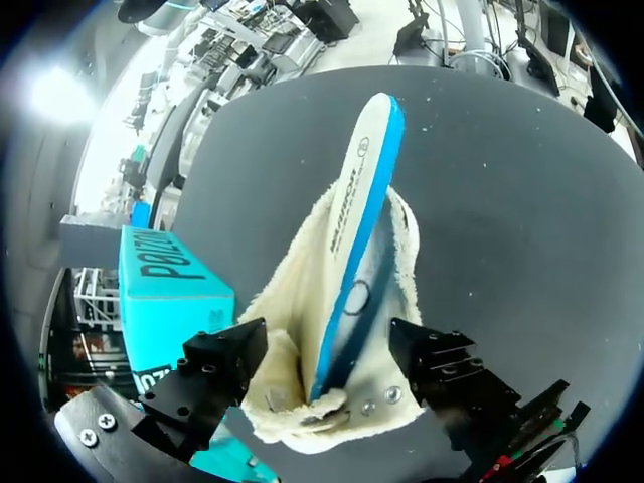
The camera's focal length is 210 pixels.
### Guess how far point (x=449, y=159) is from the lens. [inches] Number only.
5.8

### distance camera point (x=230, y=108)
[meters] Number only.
0.396

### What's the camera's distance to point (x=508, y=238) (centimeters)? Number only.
11.8

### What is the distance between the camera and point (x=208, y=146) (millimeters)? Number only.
415

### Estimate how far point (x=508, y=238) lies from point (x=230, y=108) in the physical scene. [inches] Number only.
22.6

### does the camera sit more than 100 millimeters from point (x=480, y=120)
yes

